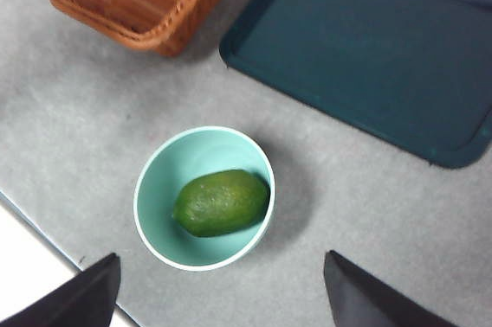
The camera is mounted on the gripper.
Give the along-axis distance from the fingertip plane to the dark flat tray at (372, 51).
27.6 centimeters

Tell me whether the jaws would still fall short of the avocado once pushed 39 centimeters along their axis. Return a boolean.
false

To get the tool pointing straight at the dark flat tray, which way do I go and by how much?
13.9 centimeters to the right, then 4.4 centimeters up

For alignment with the avocado, what lateral step should the arm take?
0.1 centimeters to the left

